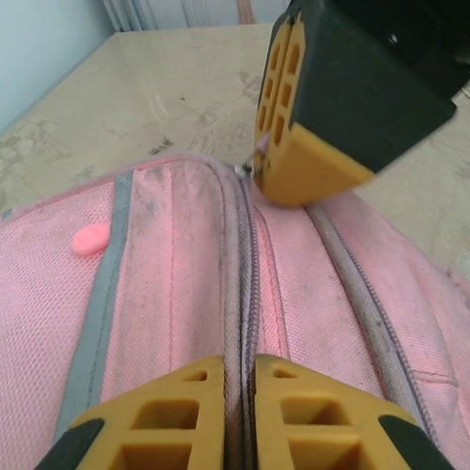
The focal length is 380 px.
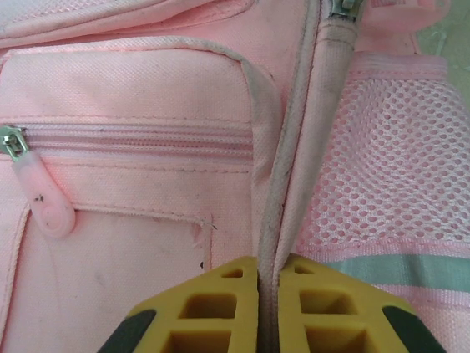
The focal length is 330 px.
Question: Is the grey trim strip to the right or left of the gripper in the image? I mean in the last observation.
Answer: Right.

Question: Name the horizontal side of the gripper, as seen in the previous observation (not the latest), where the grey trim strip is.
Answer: Left.

